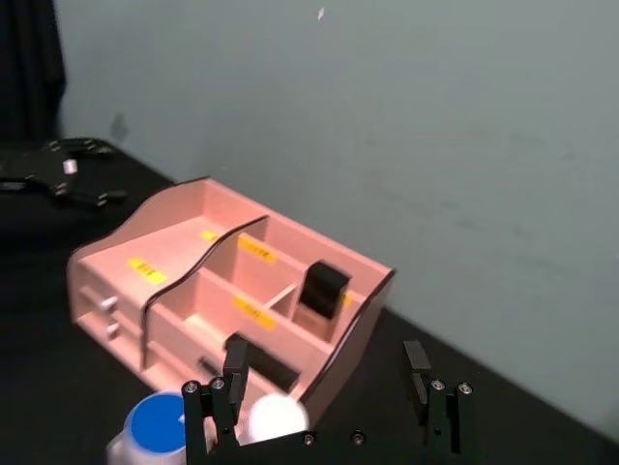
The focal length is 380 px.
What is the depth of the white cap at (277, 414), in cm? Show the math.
Physical size: about 3.4 cm
Edges: (246, 422), (303, 408)
Size in the image = sqrt((303 - 246)^2 + (422 - 408)^2) = 59 px
Distance from the camera = focal length * physical size / size in the image = 380 * 3.4 / 59 = 21.9 cm
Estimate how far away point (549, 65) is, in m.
0.398
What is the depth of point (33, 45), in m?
0.870
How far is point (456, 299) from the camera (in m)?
0.529
